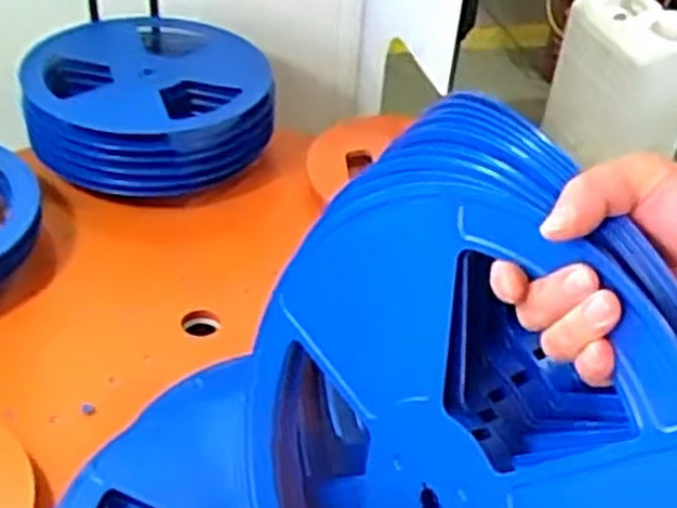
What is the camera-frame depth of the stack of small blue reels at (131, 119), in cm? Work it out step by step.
Edge pixels: (20, 104), (275, 104)
True size across the view ~ 35.4 cm
Apparent size = 275 - 20 = 255 px
Focal length ~ 880 px
Distance from the camera = focal length * true size / apparent size = 880 * 35.4 / 255 = 122.2 cm
